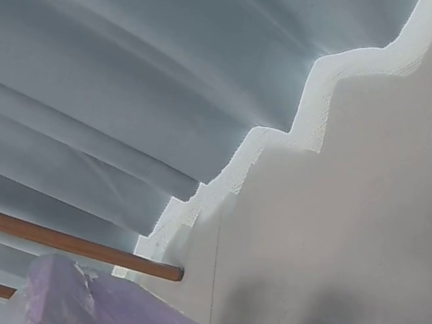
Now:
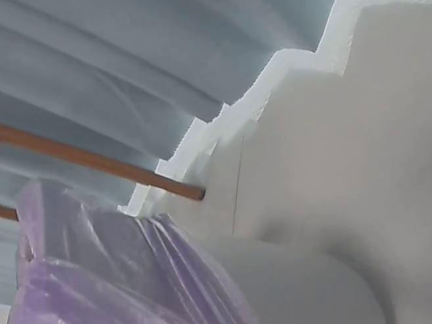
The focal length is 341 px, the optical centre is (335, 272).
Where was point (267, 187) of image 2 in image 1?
[243, 274]
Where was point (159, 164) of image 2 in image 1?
[138, 242]
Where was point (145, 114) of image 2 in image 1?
[123, 189]
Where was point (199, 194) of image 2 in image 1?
[177, 275]
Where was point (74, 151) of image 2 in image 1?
[47, 233]
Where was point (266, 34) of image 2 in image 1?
[239, 111]
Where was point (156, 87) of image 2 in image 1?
[130, 165]
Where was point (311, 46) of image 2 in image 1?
[285, 125]
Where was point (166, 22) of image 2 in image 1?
[137, 100]
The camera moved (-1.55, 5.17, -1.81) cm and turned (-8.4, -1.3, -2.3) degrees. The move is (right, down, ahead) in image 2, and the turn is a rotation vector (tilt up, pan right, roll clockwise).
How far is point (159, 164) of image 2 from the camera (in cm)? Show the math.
In image 1: (138, 242)
Lens distortion: too large to triangulate
Estimated depth ≈ 77.1 cm
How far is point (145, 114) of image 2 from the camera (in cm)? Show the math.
In image 1: (123, 189)
Lens distortion: too large to triangulate
Estimated depth ≈ 61.1 cm
